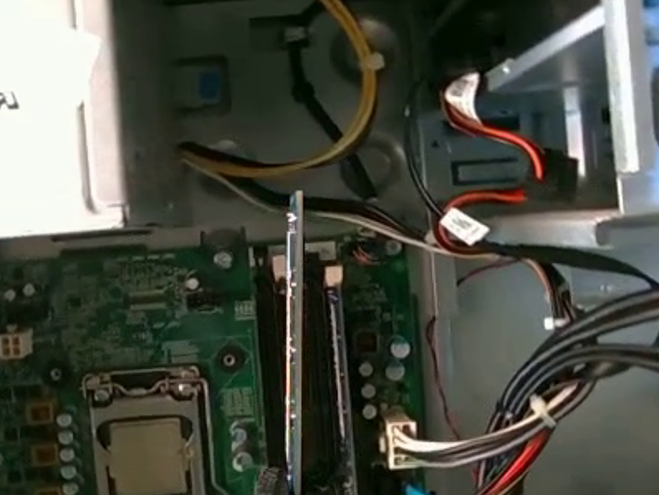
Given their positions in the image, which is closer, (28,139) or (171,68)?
(28,139)

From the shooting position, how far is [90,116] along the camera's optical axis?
136 mm

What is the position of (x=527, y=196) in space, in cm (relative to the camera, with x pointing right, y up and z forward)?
(6.3, 1.7, 21.9)

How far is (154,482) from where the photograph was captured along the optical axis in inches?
10.80

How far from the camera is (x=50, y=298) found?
0.897ft

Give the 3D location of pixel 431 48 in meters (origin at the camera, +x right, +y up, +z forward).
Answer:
(0.044, 0.087, 0.293)

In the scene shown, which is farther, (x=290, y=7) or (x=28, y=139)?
(x=290, y=7)

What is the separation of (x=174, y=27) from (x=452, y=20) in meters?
0.12

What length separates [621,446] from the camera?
0.33m

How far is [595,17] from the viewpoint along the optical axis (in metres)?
0.16

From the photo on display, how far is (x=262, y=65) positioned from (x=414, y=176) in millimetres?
84

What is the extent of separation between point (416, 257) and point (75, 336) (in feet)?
0.51

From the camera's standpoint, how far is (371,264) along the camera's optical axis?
11.37 inches

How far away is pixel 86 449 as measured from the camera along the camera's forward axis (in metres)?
0.27

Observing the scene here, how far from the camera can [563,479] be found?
0.33 m

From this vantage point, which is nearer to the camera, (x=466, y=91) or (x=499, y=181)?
(x=466, y=91)

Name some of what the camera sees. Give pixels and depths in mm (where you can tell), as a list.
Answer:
- processor socket (146,459): 274 mm
- stick (295,348)

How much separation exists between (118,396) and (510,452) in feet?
0.52
